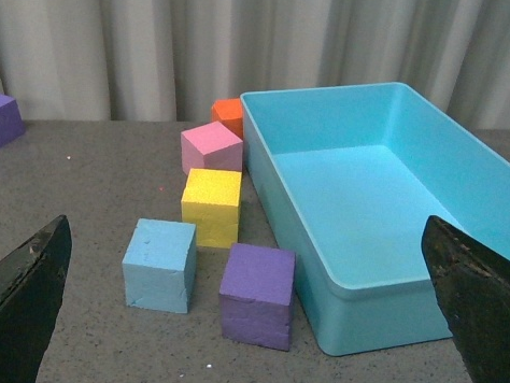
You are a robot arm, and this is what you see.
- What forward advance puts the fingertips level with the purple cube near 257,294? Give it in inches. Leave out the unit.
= 6.1
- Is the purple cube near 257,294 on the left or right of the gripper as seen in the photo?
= right
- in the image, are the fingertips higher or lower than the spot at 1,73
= lower
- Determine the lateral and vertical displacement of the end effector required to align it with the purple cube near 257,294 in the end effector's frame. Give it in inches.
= 1.4 to the right / 8.4 down
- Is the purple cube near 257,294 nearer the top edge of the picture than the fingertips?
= no
